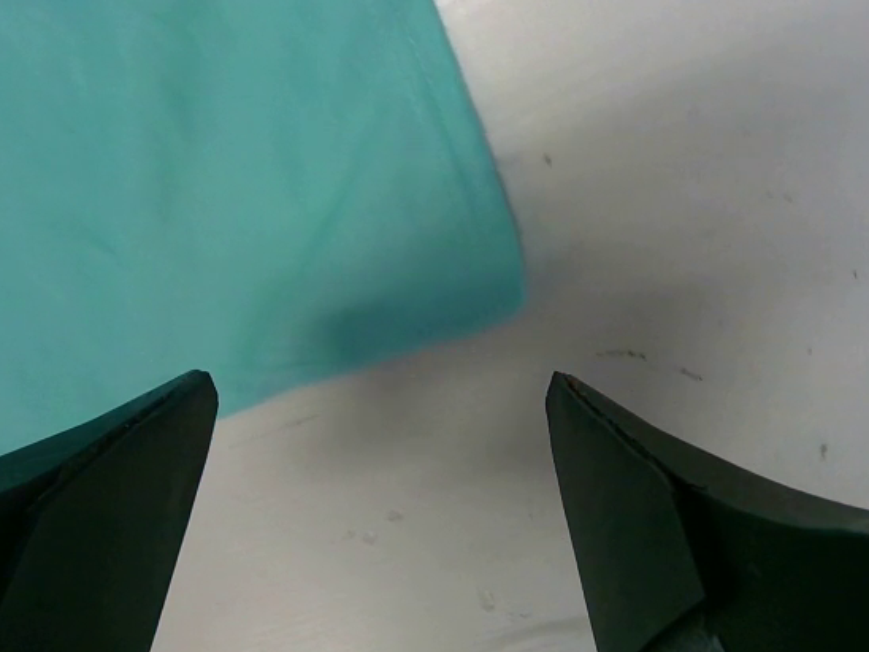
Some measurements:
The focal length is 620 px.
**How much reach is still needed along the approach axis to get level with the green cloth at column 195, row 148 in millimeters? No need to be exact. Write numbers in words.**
Seventy-seven millimetres.

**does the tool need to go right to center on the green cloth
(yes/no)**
No.

